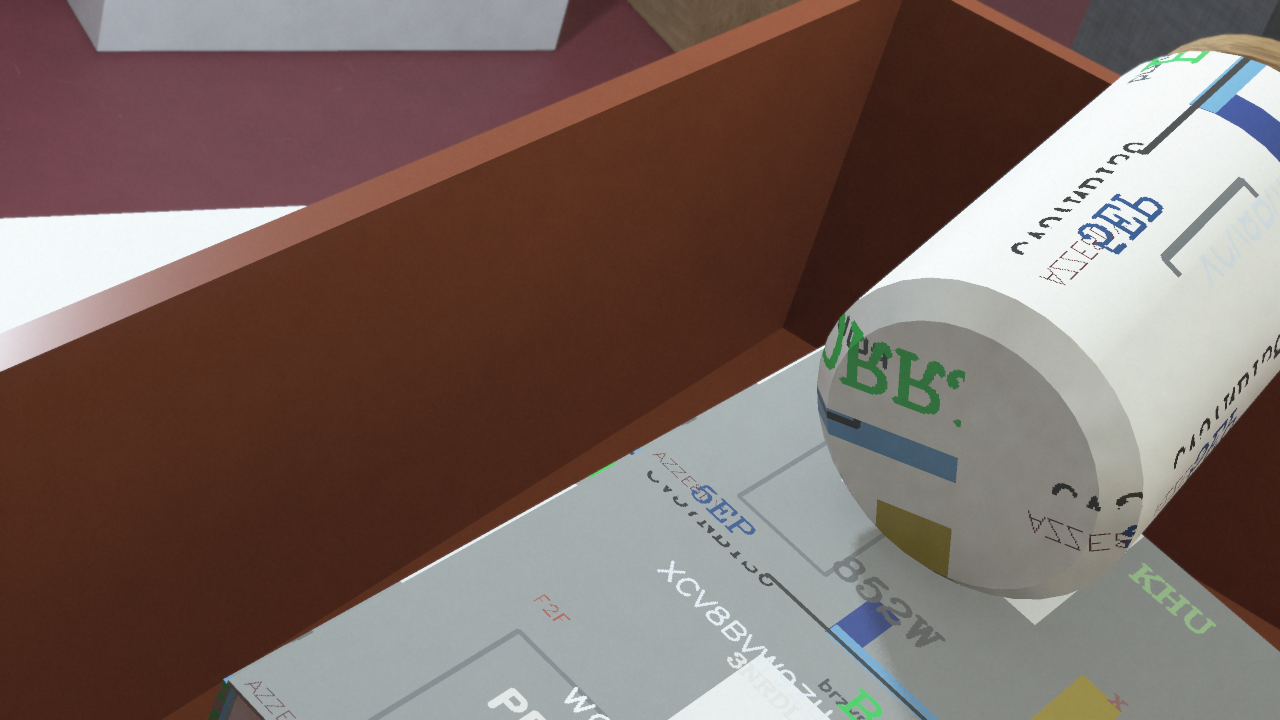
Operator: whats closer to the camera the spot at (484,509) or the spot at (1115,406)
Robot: the spot at (1115,406)
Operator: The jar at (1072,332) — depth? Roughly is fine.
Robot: 40 centimetres
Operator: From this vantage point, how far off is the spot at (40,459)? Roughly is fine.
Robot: 38 centimetres
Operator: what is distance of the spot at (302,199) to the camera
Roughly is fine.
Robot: 211 centimetres
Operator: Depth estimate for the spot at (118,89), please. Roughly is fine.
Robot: 219 centimetres
